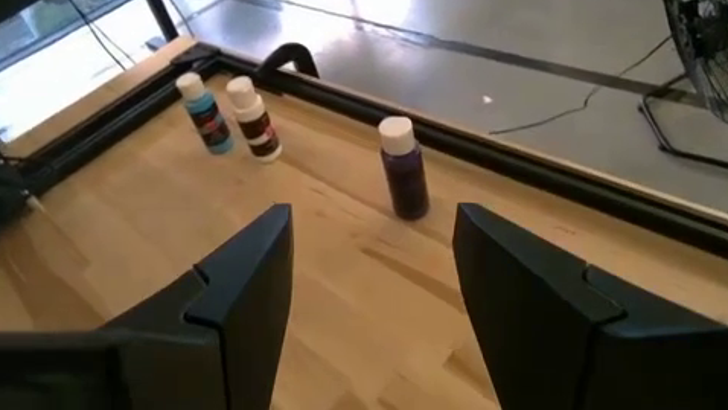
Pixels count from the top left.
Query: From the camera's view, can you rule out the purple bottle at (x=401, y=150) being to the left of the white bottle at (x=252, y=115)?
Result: yes
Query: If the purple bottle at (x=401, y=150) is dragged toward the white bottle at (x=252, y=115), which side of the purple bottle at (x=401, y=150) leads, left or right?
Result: left
